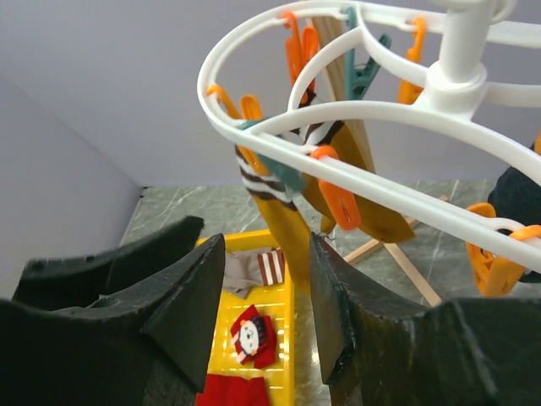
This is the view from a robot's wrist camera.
* **depth of point 442,177:** 63.2 cm
* **real distance point 275,18 to point 133,251:** 19.2 cm
* **measured depth of point 133,251:** 22.2 cm
* **camera distance point 463,72 minus point 200,276:** 4.3 cm
* **less depth (point 275,18 vs point 1,165):** Point 275,18
* **point 98,275 z distance from camera:** 21.9 cm
